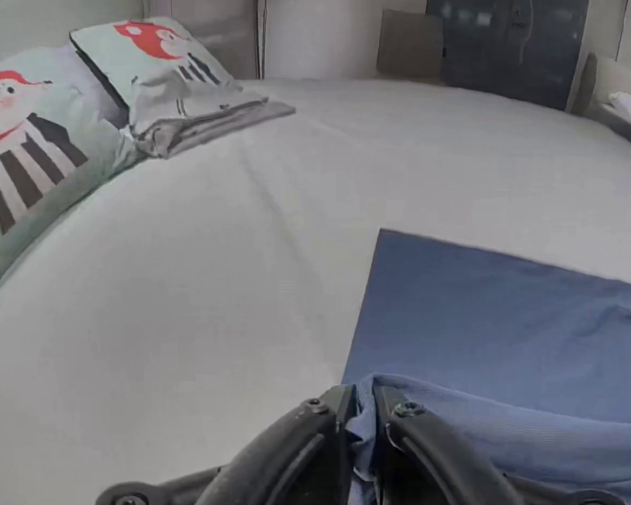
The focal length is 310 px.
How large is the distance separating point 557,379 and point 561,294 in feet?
0.313

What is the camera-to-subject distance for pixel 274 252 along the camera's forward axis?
27.7cm

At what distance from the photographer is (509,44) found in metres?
1.822

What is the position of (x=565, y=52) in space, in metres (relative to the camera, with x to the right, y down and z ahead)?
(2.065, -1.809, 1.671)

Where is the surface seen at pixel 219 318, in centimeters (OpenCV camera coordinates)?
(-7.4, 4.9, 22.4)

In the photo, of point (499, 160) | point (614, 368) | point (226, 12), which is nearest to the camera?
point (614, 368)

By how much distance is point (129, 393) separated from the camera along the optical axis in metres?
0.177

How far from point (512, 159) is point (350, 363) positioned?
45.9 centimetres

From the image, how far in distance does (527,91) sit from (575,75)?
541 millimetres

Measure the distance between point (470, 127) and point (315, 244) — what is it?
50.0 cm

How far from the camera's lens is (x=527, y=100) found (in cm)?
209.0

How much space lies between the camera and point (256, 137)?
20.57 inches

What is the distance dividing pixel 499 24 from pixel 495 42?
169 mm

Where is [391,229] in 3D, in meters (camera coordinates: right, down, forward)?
(0.074, -0.023, 0.293)

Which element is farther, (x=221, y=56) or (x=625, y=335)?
(x=221, y=56)

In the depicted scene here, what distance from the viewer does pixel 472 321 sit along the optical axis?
20.1 cm

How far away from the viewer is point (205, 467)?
14.2cm

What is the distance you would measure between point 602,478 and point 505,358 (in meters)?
0.107

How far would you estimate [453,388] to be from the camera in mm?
163

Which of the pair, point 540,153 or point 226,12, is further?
point 226,12

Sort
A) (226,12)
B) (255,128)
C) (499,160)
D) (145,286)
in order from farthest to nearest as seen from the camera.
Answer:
(226,12), (255,128), (499,160), (145,286)

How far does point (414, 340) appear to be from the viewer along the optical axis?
0.195m

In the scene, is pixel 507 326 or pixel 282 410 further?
pixel 507 326
